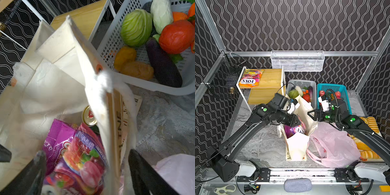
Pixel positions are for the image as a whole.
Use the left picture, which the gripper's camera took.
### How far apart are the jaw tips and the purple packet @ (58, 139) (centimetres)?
Approximately 18.5 centimetres.

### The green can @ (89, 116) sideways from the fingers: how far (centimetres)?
Right: 0.7 centimetres.

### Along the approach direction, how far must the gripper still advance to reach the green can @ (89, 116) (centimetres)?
Approximately 15.9 centimetres.

